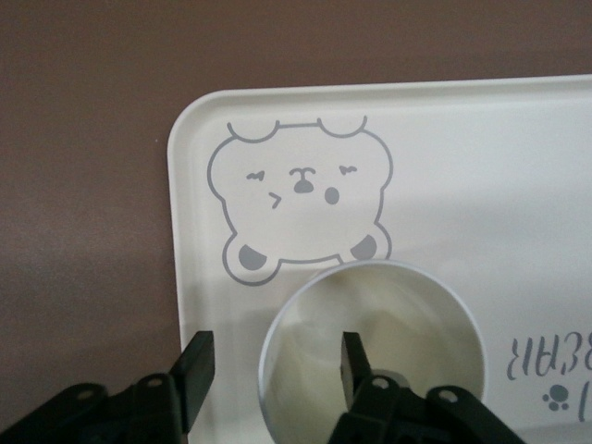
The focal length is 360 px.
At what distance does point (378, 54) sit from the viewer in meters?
0.208

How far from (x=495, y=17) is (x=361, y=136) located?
11.2 cm

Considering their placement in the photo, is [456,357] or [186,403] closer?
[186,403]

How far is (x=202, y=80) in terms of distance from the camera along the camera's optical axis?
200 millimetres

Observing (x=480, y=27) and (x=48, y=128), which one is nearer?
(x=48, y=128)

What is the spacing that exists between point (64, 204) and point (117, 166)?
0.114ft

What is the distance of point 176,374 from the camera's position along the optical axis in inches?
4.84

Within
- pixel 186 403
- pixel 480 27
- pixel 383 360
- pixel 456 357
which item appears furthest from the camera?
pixel 480 27

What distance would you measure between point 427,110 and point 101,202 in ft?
0.624

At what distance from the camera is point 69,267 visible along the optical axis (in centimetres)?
19.1

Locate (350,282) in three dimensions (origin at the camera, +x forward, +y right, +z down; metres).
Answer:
(0.192, 0.027, 0.030)

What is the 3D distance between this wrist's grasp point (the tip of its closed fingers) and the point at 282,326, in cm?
2.7

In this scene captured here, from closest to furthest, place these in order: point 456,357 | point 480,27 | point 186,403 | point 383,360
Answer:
point 186,403, point 456,357, point 383,360, point 480,27

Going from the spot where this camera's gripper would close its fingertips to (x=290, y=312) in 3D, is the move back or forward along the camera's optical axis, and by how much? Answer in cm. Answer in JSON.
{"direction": "forward", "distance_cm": 2.9}

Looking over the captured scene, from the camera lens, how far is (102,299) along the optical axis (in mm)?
192

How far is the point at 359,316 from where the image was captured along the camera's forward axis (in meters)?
0.191

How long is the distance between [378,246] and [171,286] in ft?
0.382

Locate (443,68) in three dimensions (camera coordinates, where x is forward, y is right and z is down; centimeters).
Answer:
(21.0, 8.5, -9.3)

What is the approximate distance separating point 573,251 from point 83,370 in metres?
0.285

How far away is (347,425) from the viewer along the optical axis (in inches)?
3.44

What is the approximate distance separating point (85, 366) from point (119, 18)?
7.53 inches

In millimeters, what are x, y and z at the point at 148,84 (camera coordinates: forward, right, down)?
(198, -83, -79)

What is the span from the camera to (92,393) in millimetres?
107

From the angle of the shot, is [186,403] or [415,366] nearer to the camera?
[186,403]

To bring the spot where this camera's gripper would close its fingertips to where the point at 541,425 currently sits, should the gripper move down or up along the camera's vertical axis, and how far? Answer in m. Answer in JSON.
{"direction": "down", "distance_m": 0.053}

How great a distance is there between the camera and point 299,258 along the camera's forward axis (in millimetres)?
198

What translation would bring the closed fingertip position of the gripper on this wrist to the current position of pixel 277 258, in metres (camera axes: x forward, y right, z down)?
(0.033, -0.002, -0.044)
